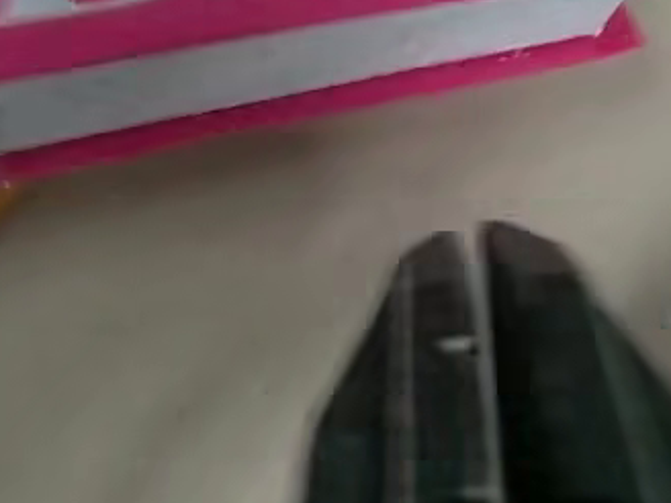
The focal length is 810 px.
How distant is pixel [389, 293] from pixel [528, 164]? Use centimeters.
About 10 cm.

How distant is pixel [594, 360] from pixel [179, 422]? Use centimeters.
About 9 cm.

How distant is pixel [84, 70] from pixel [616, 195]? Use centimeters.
About 11 cm.

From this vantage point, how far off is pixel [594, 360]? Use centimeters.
About 7 cm.

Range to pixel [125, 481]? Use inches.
About 6 in.

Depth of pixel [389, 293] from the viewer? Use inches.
About 3 in.

